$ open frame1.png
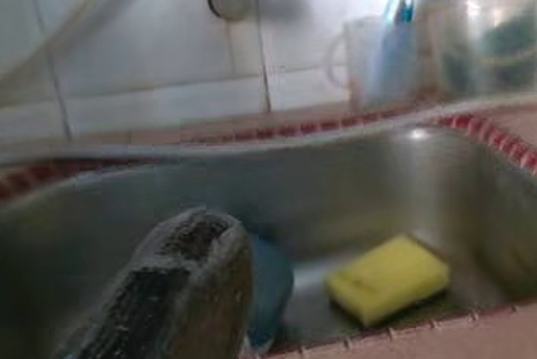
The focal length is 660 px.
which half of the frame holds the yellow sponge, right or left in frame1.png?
right
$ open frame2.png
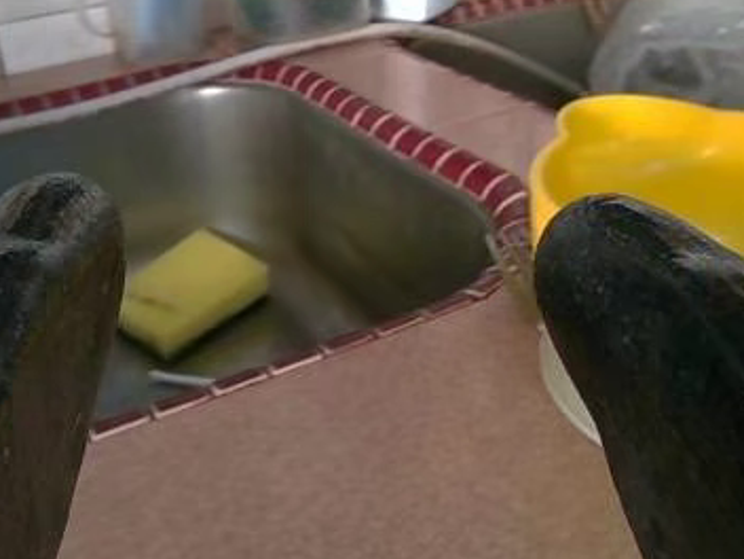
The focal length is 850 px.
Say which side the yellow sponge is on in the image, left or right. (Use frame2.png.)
left
